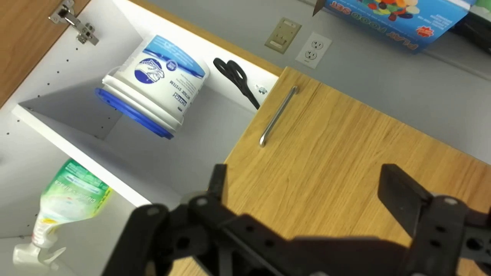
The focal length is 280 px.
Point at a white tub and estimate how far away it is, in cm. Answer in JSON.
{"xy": [160, 80], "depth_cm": 58.5}
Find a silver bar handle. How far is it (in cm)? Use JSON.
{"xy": [277, 115], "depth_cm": 40.8}
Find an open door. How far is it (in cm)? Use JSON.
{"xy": [30, 34], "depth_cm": 51.7}
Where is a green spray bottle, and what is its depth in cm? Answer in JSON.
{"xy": [74, 191], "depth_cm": 57.3}
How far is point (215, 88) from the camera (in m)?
0.789
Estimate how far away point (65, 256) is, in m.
0.767
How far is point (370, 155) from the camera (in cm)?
40.6
